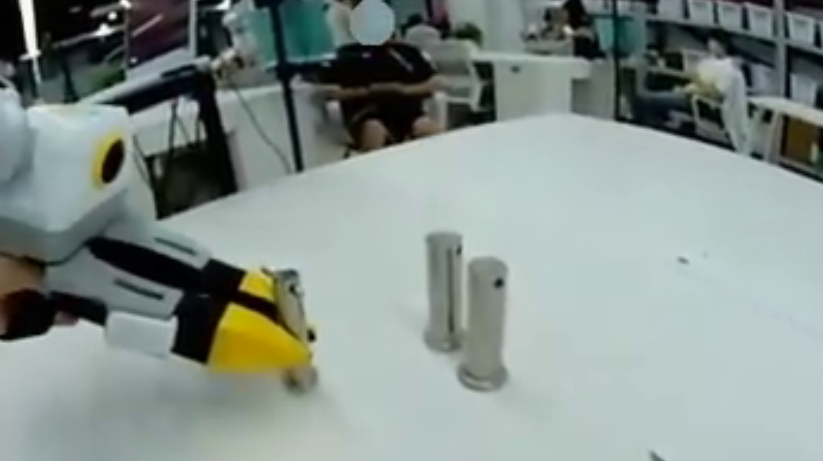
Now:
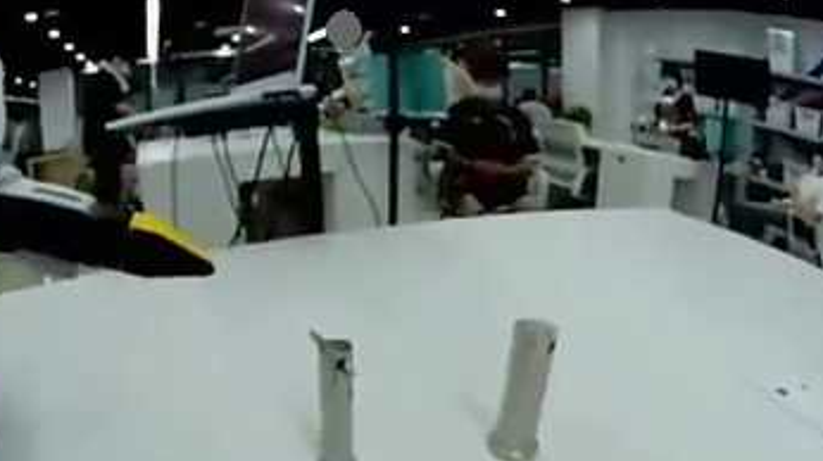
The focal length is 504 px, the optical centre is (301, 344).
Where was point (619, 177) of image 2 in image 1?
[516, 86]
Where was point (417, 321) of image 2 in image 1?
[344, 252]
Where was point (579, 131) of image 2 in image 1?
[469, 48]
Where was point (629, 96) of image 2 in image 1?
[516, 6]
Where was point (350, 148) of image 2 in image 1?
[247, 103]
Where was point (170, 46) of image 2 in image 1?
[49, 37]
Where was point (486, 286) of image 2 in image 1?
[400, 210]
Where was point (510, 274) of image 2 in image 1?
[420, 196]
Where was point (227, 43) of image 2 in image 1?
[104, 22]
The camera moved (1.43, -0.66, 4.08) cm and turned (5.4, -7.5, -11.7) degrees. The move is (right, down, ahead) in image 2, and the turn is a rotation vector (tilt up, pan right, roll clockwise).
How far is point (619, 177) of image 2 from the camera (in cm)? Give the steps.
Same point in image 1: (516, 86)
Lens distortion: too large to triangulate
Estimated depth ≈ 276.1 cm
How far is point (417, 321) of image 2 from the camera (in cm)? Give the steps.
Same point in image 1: (344, 252)
Lens distortion: small
Corrected for the turn = (344, 252) rotated by (-5.4, 7.5, 11.7) degrees = (424, 316)
Parallax in x = 424 − 417 = 7 px, too small to triangulate
Estimated depth ≈ 35.9 cm
